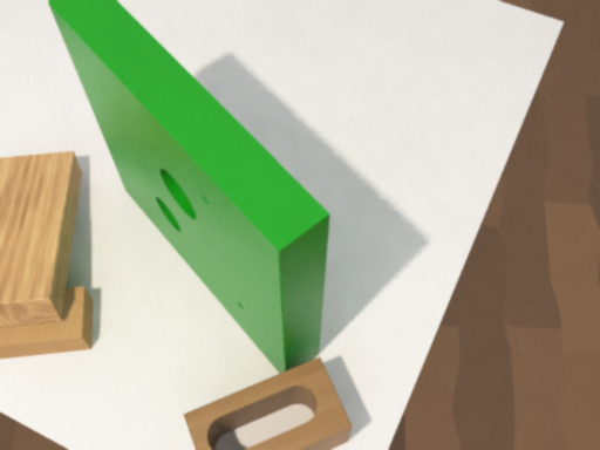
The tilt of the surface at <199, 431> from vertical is 90 degrees.
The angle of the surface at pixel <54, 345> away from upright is 2 degrees.
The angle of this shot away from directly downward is 30 degrees.
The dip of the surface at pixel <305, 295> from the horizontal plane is 90 degrees.
